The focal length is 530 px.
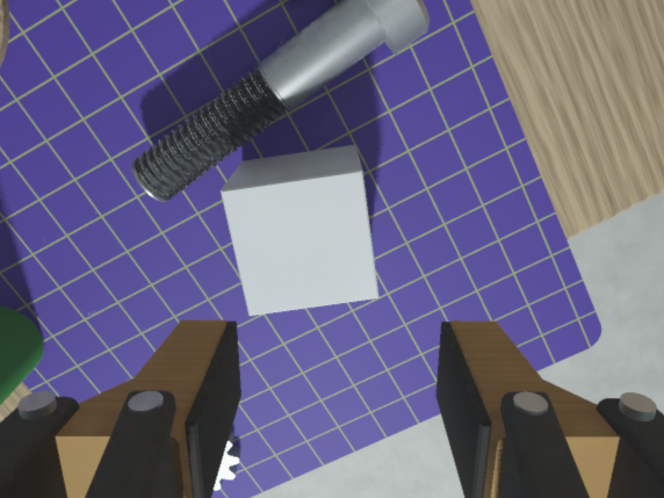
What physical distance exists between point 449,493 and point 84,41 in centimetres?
113.3

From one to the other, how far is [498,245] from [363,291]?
0.251ft

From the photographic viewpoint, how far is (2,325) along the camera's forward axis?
0.737ft

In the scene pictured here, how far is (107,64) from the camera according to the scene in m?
0.199

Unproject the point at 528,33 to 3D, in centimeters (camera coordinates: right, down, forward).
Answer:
(7.4, -8.1, 19.6)

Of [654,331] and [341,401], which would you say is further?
[654,331]

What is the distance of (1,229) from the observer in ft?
0.731

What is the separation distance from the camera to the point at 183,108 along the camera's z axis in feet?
0.674

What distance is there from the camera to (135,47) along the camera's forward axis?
0.647 feet

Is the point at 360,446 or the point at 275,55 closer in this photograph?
the point at 275,55

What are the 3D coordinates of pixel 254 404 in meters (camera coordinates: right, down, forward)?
(-0.037, 0.074, 0.256)

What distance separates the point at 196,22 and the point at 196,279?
0.104 metres

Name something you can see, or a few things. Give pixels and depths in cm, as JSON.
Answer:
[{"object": "cube", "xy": [301, 230], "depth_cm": 17.5}, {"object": "bolt", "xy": [289, 76], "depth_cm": 17.7}]

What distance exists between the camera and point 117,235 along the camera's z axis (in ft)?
0.735

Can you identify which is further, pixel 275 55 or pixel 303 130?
pixel 303 130

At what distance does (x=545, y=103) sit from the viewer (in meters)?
0.206

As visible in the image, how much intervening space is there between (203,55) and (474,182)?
4.63 inches

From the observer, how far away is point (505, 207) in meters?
0.221
